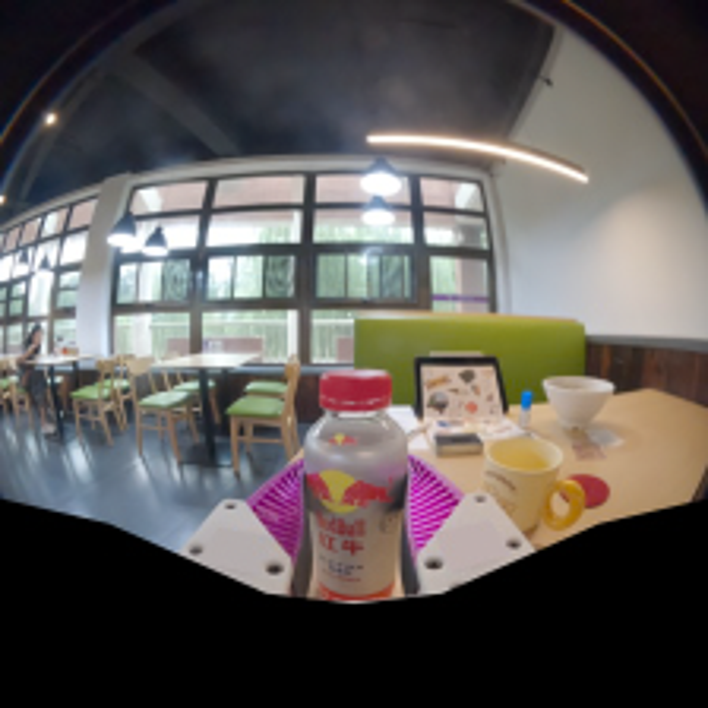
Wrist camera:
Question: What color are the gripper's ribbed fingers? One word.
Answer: Purple

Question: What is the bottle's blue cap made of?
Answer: The cap is red, not blue.

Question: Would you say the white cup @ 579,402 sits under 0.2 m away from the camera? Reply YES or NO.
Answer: NO

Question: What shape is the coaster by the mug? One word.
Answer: Round

